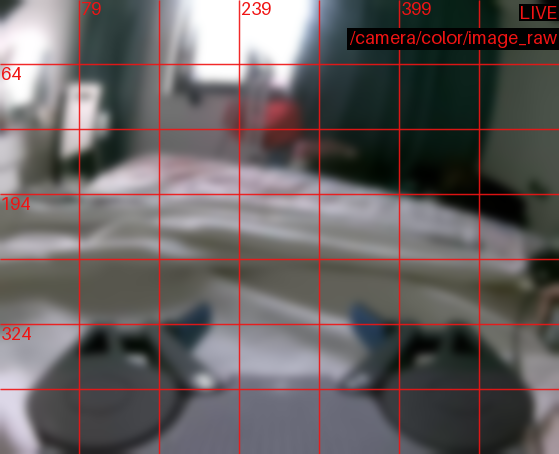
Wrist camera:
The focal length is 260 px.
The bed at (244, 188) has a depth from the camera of 509 millimetres.
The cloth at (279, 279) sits 266 millimetres from the camera.
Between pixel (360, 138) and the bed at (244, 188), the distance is 1310 millimetres.
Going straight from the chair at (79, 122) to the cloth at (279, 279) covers 1323 millimetres.
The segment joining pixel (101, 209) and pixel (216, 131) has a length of 1448 millimetres.
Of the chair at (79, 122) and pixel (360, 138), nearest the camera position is the chair at (79, 122).
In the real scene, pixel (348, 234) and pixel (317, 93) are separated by 1393 millimetres, point to point.
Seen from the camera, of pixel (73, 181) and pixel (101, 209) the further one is pixel (73, 181).
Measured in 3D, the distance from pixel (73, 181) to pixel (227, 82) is 1129 millimetres.
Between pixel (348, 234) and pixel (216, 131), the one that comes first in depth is pixel (348, 234).
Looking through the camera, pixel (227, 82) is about 1449 millimetres away.
